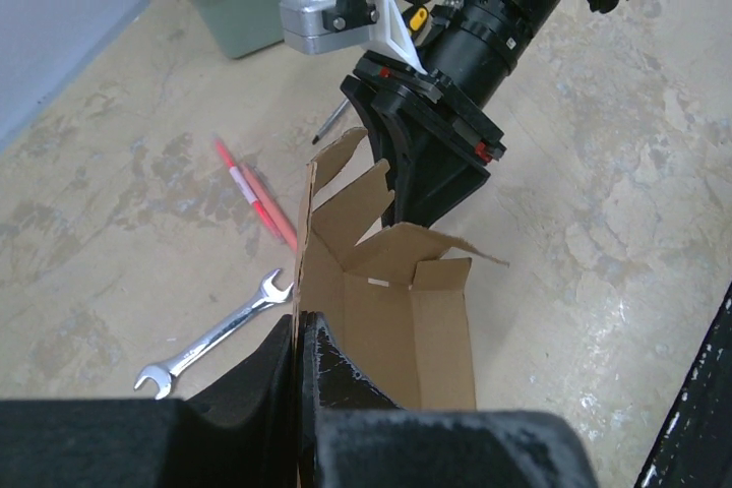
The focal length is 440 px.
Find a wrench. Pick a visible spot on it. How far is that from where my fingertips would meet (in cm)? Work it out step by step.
Where the fingertips would meet: at (304, 319), depth ≈ 14.8 cm
Wrench: at (164, 370), depth ≈ 39.4 cm
Ahead = object depth - fingertip depth = 39.4 - 14.8 = 24.6 cm
Right of the fingertips ≈ -14.1 cm
Down from the fingertips ≈ 8.7 cm
Distance = √(ahead² + right² + down²) = √(24.6² + (-14.1)² + 8.7²) = 29.7 cm
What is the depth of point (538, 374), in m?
0.362
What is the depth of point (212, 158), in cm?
47.1
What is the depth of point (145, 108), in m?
0.505
